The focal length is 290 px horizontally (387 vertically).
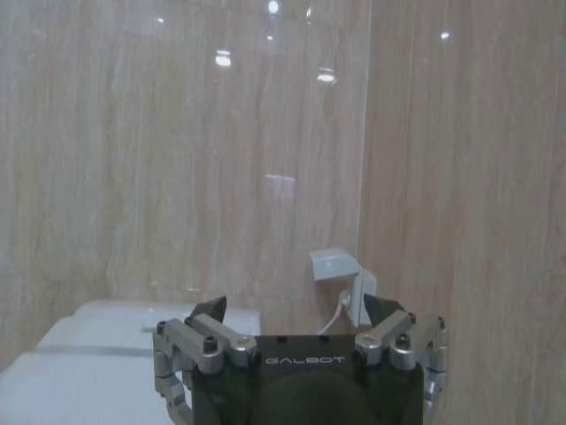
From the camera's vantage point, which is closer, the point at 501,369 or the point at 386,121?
the point at 501,369

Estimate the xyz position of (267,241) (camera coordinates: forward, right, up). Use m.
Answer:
(0.758, -0.051, -0.045)

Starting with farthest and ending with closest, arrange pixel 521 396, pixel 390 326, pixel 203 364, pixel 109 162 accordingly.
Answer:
pixel 109 162 > pixel 521 396 > pixel 390 326 > pixel 203 364

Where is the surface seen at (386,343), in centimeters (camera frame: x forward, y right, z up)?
(14.1, 4.9, -4.6)

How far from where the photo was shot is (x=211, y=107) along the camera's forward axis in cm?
74.7

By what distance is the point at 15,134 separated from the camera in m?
0.716

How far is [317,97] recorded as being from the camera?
0.774 m

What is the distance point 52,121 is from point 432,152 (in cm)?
87.2

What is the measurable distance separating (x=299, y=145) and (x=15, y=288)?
759 mm

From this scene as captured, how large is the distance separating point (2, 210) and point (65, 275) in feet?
0.636

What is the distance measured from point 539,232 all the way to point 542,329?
0.068 meters

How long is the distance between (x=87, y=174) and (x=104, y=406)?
50.6 cm

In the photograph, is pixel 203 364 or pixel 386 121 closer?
pixel 203 364

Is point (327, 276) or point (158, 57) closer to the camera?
point (327, 276)

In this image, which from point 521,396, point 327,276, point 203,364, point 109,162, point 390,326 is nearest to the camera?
point 203,364

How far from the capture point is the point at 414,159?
517 millimetres

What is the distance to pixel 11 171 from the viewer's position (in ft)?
2.341

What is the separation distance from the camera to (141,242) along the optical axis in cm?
73.4

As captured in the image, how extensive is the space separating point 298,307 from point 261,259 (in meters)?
0.136

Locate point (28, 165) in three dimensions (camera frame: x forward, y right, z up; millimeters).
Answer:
(716, -647, 100)

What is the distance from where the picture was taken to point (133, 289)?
0.733m

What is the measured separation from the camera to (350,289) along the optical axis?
658mm

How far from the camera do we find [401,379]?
0.421ft
